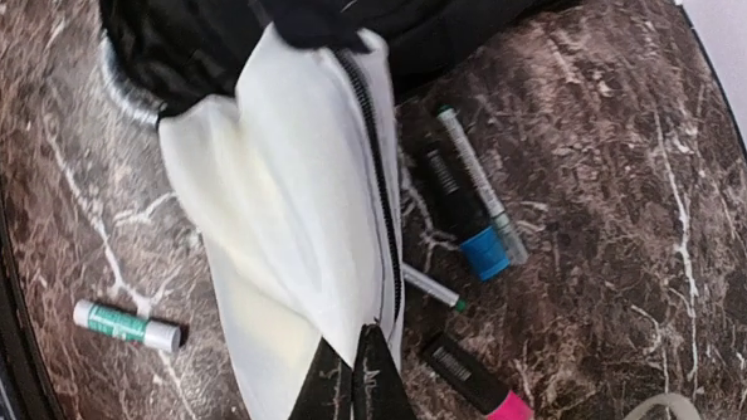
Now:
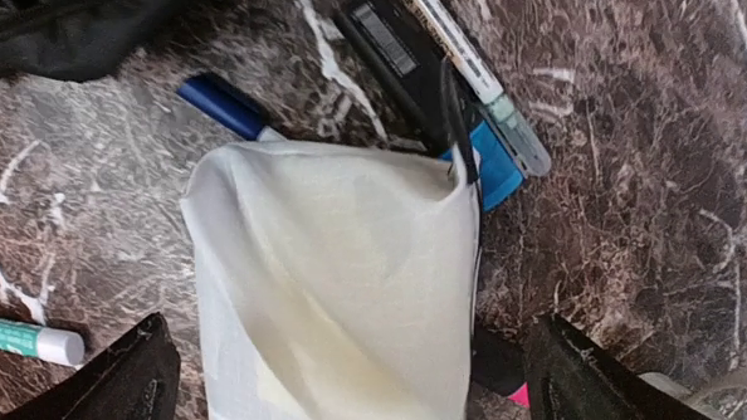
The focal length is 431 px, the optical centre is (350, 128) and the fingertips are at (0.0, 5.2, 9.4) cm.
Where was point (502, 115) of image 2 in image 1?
[501, 224]
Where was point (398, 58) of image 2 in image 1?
[447, 183]
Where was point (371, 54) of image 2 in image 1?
[433, 178]
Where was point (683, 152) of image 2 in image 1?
[619, 264]
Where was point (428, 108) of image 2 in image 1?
[459, 214]
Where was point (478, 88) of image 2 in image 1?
[489, 207]
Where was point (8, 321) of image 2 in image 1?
[116, 311]
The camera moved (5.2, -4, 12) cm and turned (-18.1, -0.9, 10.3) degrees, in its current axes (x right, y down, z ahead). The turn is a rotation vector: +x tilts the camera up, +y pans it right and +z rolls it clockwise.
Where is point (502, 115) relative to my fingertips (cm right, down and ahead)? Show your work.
In image 1: (501, 224)
Lens distortion: too large to triangulate
Depth: about 17.7 cm
Right of the camera: about 6.5 cm
Down from the camera: about -0.6 cm
Offset = (right, down, depth) - fingertips = (6.5, -0.6, 17.7) - (0.0, 5.2, 9.4) = (6.5, -5.8, 8.3) cm
Between the fingers? no
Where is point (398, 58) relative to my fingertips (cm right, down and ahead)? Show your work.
In image 1: (447, 183)
Lens distortion: too large to triangulate
Depth: about 17.3 cm
Right of the camera = (x - centre x) * depth / focal length = (398 - 350) * 17.3 / 431 = 1.9 cm
Down from the camera = (y - centre y) * depth / focal length = (58 - 128) * 17.3 / 431 = -2.8 cm
Offset = (right, down, depth) - fingertips = (1.9, -2.8, 17.3) - (0.0, 5.2, 9.4) = (1.9, -8.0, 7.9) cm
Between the fingers? no
